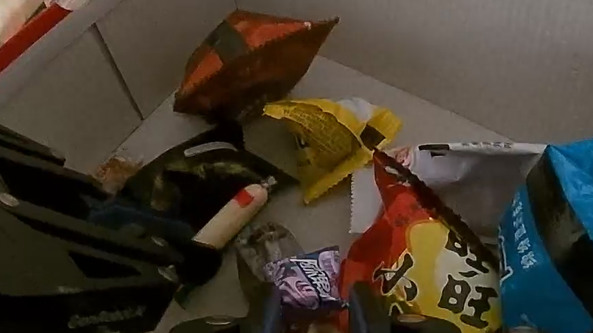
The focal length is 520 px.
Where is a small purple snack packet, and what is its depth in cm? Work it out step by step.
Location: (305, 280)
Opposite edges: (300, 255), (314, 311)
Apparent size = √((314 − 300)² + (311 − 255)²) = 58 px
True size ≈ 1.8 cm
Distance from the camera = focal length × true size ÷ apparent size = 520 × 1.8 ÷ 58 = 16.1 cm
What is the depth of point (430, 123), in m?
0.276
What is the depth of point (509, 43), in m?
0.221
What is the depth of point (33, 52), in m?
0.215
